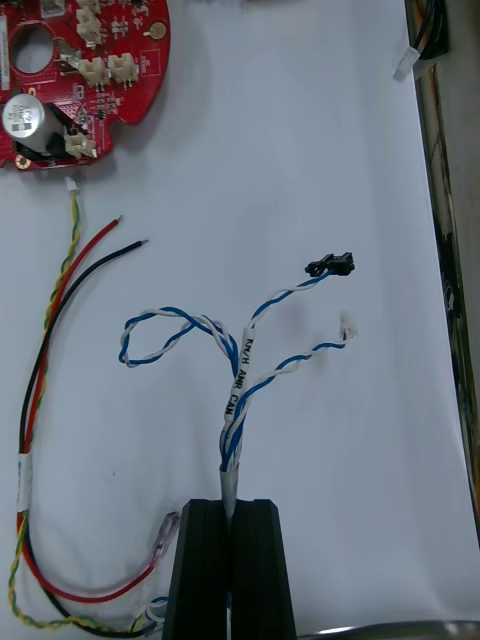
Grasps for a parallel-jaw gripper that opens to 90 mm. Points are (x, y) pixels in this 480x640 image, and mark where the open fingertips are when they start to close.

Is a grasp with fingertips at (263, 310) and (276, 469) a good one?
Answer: No

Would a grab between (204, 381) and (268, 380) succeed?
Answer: Yes

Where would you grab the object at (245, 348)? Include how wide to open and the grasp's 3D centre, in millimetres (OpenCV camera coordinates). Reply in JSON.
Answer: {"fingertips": [[202, 377], [274, 384]], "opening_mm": 28, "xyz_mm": [3, 24, 152]}

